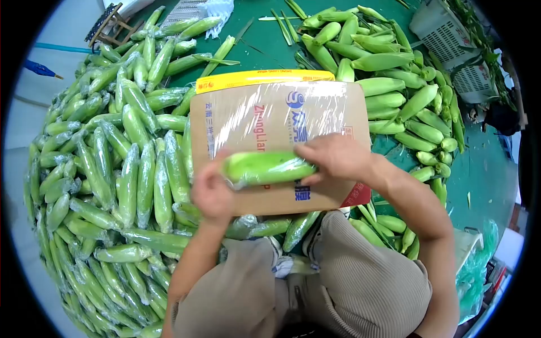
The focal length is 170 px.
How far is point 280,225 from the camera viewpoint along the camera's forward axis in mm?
514

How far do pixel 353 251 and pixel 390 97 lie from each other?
1.657ft

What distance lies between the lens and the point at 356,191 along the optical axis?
372 millimetres

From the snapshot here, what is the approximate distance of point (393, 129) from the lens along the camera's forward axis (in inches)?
19.61

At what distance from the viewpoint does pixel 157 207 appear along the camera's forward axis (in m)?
0.389

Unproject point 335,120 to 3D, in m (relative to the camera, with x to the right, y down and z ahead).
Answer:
(0.150, -0.108, 0.357)

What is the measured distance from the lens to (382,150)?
0.546 metres

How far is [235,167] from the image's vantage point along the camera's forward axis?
1.015 feet

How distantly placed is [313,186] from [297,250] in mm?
344

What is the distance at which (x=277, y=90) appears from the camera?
1.179 ft

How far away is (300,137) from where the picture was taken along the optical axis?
36.8cm

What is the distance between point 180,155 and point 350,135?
0.434m

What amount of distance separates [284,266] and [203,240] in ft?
1.112

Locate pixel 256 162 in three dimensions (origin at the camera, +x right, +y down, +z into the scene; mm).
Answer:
(-21, -13, 312)

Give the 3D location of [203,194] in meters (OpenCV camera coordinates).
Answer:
(-0.101, 0.039, 0.258)

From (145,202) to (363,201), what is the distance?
56.9 cm

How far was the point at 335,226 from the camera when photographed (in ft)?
1.148
